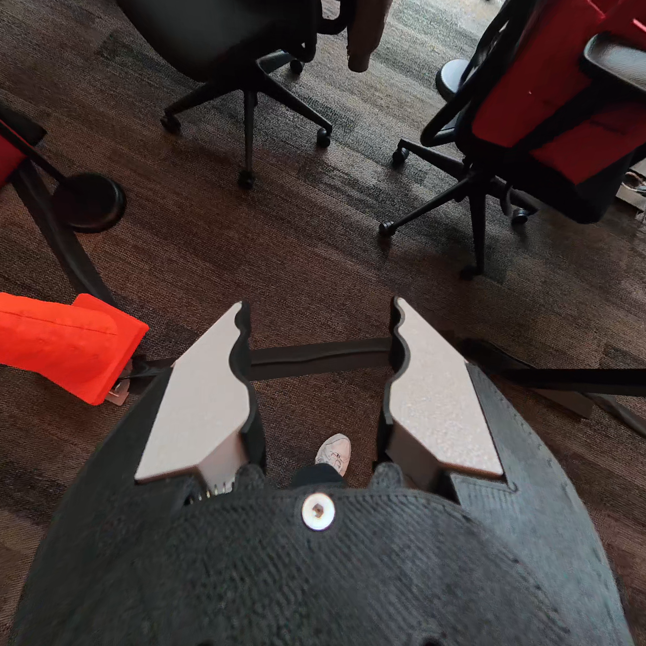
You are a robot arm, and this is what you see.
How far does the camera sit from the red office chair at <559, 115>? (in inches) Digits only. 21.0
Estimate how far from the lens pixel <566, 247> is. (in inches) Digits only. 48.5
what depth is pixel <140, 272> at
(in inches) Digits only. 40.2
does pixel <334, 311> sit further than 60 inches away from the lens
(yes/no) No
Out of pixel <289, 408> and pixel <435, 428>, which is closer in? pixel <435, 428>
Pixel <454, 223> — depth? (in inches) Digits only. 47.0
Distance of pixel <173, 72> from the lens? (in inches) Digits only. 46.4
